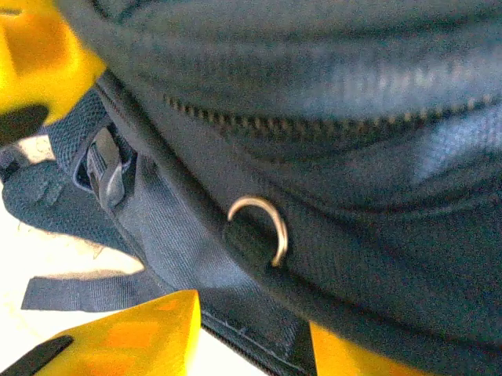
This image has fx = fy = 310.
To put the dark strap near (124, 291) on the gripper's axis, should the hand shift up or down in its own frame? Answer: You'd move down.
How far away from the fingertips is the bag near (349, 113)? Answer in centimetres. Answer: roughly 6 centimetres
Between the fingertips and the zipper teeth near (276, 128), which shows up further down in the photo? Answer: In the photo, the fingertips appear further down.
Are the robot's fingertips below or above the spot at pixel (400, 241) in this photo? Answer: In the photo, the robot's fingertips are below the spot at pixel (400, 241).
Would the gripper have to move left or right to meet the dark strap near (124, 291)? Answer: That's left.
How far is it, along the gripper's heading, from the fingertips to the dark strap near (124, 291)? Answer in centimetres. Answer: 10 centimetres along the approach axis.
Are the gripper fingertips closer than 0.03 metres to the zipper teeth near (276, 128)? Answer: no
